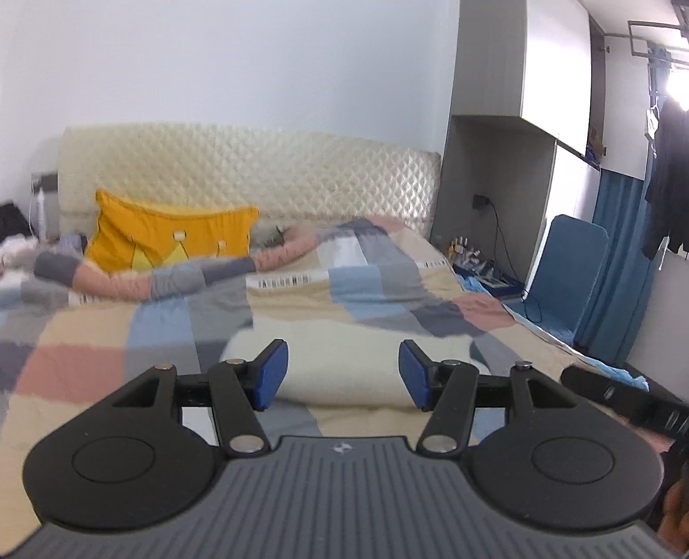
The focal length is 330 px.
**Determine whether the yellow cushion near <170, 235> or the patchwork quilt near <139, 333> is closer to the camera.**
the patchwork quilt

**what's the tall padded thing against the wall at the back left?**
it's a cream quilted headboard.

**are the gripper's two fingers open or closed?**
they're open, with a gap between them.

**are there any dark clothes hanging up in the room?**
yes, some dark clothing is hanging on the right side.

